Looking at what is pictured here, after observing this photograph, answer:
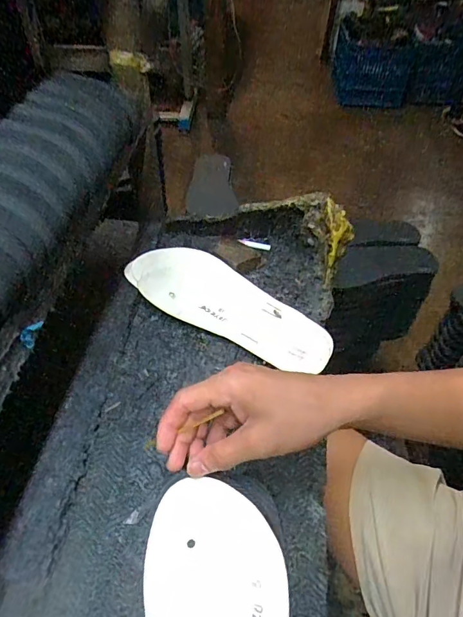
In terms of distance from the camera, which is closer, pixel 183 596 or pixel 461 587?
pixel 183 596

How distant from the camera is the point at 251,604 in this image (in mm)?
300

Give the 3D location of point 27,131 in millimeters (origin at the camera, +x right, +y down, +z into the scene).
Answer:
(-261, -227, 548)

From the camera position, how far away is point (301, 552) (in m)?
0.38

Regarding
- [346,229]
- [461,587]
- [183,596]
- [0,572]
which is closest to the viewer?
[183,596]

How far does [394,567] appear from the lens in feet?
1.51

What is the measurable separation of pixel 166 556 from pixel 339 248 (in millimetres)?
446

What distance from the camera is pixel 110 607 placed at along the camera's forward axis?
1.168 ft

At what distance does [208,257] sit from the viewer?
62.5 centimetres

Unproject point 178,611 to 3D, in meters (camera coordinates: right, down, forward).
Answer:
(-0.037, 0.210, 0.296)

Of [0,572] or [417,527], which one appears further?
[417,527]

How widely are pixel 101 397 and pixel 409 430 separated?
12.64 inches

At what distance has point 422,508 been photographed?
0.49m

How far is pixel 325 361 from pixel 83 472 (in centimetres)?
29.2

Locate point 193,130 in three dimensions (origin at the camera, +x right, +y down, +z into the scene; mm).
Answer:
(-47, -224, 539)

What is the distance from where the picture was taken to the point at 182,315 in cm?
54.6

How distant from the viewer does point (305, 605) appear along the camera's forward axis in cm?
35.7

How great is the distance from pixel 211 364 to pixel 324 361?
136 mm

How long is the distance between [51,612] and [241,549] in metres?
0.17

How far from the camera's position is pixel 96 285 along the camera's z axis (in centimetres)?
57.8

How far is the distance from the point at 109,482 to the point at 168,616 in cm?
14.8

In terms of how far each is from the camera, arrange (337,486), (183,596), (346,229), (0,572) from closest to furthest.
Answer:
(183,596) → (0,572) → (337,486) → (346,229)

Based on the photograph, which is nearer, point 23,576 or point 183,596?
point 183,596
